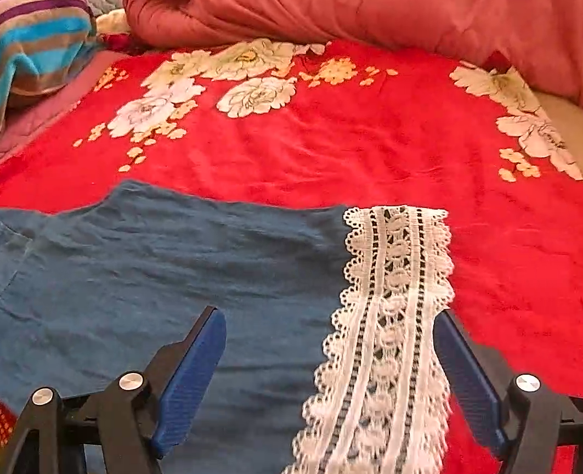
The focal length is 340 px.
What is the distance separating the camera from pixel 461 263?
201 mm

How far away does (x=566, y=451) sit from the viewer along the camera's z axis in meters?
0.102

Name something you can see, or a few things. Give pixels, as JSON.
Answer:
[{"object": "white lace hem", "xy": [381, 361]}]

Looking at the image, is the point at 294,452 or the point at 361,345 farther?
the point at 361,345

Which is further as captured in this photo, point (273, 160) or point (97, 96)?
point (97, 96)

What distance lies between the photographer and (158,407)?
70 millimetres

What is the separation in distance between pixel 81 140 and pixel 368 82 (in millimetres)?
447

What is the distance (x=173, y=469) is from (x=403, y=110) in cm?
39.4

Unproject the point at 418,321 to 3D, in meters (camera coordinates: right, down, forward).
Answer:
(0.067, 0.046, 0.166)

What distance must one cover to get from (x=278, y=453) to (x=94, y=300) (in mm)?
176

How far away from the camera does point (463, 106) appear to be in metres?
0.338

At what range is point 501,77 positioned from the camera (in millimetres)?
390

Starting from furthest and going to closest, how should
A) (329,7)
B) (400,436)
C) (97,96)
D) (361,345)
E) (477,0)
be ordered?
(97,96) > (329,7) > (477,0) > (361,345) > (400,436)

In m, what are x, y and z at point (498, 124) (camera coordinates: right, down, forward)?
(0.225, -0.124, 0.304)

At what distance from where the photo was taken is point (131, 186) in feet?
0.971

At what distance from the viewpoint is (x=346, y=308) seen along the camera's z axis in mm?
191

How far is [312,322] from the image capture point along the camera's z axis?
0.191 m

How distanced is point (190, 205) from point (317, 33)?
0.426 m
